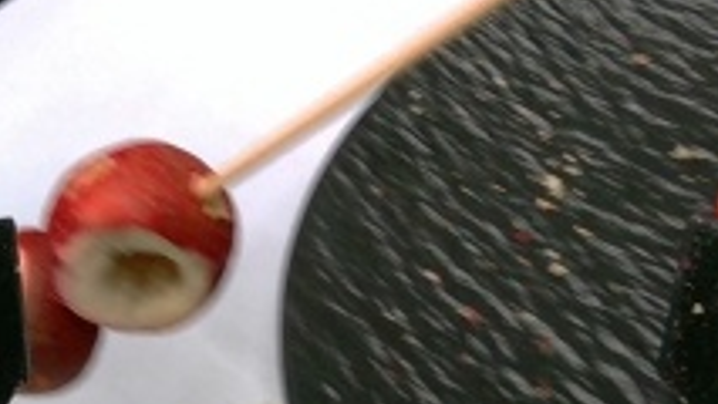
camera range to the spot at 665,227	17.1 cm.
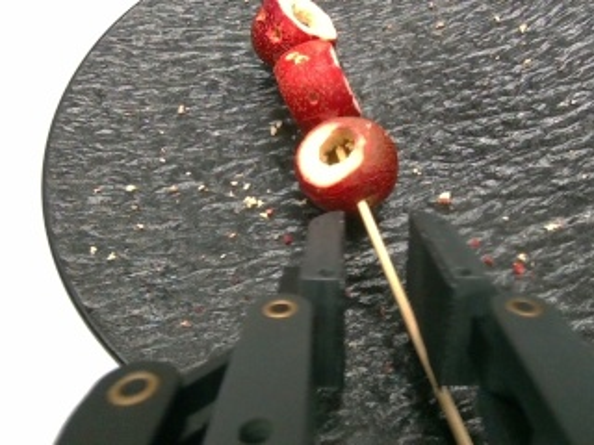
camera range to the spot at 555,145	13.2 cm.
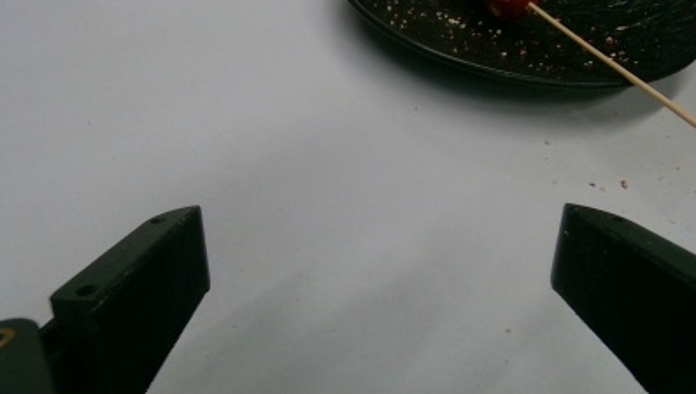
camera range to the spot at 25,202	14.1 cm.
